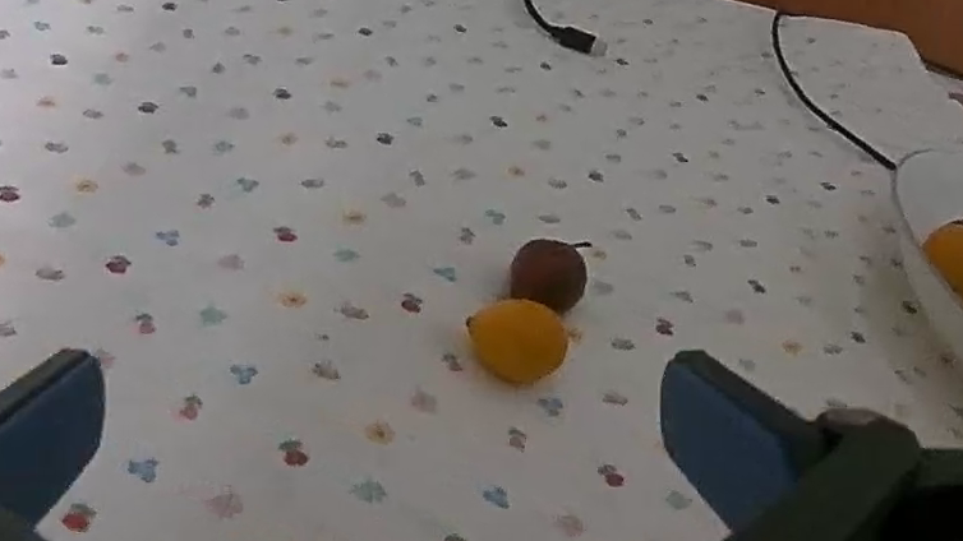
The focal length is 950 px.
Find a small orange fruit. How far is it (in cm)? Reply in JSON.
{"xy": [520, 338], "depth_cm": 26.9}
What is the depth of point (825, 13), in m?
0.855
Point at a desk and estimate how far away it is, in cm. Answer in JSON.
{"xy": [143, 102], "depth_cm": 34.6}
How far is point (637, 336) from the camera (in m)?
0.303
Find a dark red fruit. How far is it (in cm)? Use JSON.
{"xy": [548, 274], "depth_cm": 29.7}
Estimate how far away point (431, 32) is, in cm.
45.5
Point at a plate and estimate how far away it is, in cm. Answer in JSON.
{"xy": [929, 179], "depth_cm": 40.0}
